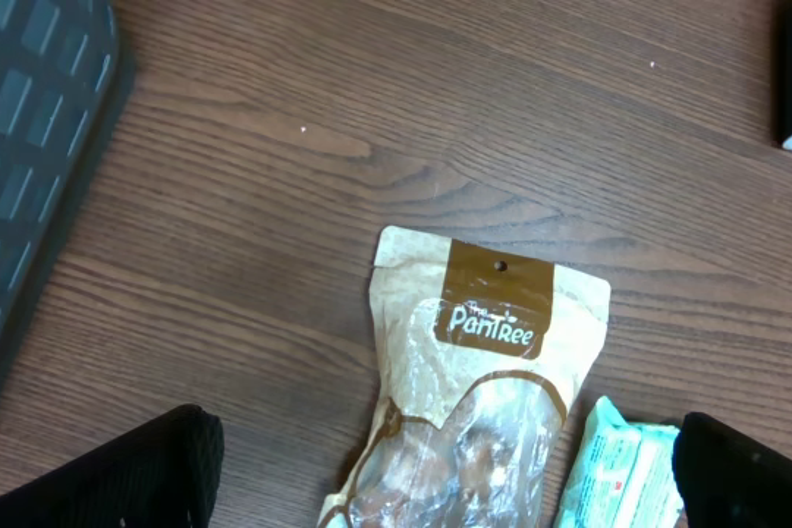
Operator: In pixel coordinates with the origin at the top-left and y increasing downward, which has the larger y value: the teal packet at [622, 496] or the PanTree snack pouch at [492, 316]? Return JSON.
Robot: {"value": "the teal packet"}
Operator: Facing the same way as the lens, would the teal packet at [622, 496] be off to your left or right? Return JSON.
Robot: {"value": "right"}
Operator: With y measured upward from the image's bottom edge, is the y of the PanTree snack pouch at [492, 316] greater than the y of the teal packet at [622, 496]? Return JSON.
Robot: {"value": "yes"}
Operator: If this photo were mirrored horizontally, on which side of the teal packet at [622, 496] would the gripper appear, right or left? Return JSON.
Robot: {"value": "right"}
